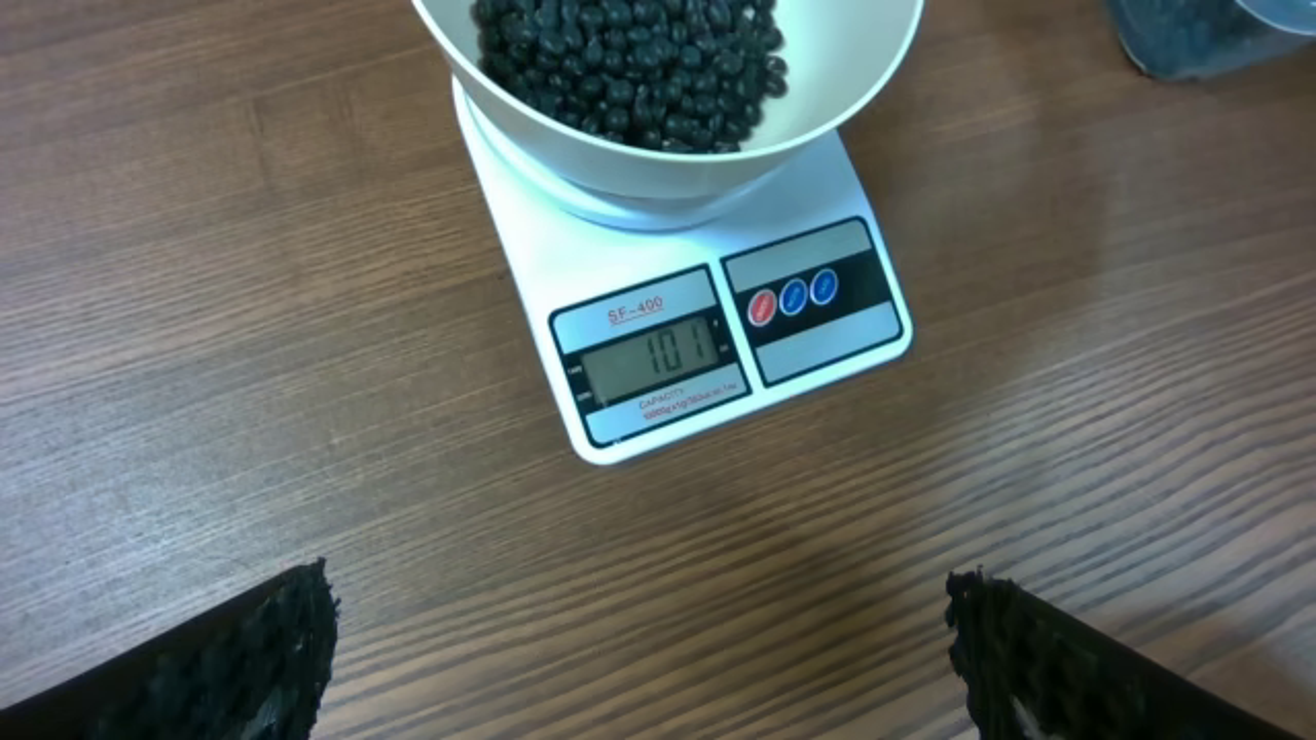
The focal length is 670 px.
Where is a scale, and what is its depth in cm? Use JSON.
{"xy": [714, 305], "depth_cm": 26.8}
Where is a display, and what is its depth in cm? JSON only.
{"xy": [661, 356], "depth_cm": 26.2}
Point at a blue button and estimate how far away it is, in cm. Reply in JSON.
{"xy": [825, 286], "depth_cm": 27.7}
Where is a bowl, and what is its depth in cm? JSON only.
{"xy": [848, 33], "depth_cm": 24.5}
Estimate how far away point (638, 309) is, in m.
0.26
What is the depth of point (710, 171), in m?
0.20
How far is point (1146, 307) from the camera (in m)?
0.33
